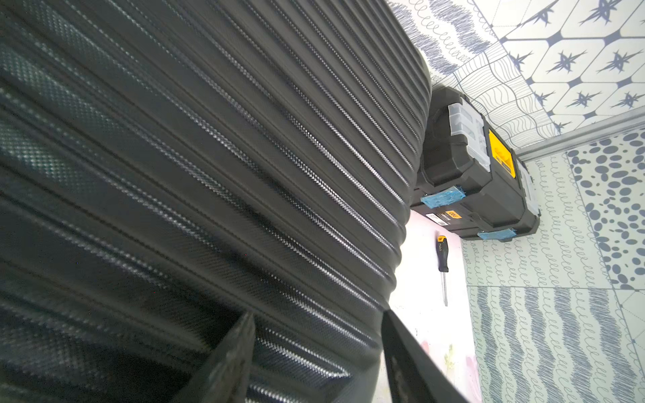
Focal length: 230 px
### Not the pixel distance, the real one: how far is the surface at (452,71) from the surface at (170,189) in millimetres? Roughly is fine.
555 millimeters.

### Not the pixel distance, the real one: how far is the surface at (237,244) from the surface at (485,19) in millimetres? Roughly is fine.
512 millimeters.

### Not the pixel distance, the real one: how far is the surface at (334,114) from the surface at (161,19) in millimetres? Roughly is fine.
90 millimeters.

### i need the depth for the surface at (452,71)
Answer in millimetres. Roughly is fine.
462 millimeters.

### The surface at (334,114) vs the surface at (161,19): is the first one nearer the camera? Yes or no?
No.

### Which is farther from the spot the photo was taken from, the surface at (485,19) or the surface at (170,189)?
The surface at (485,19).

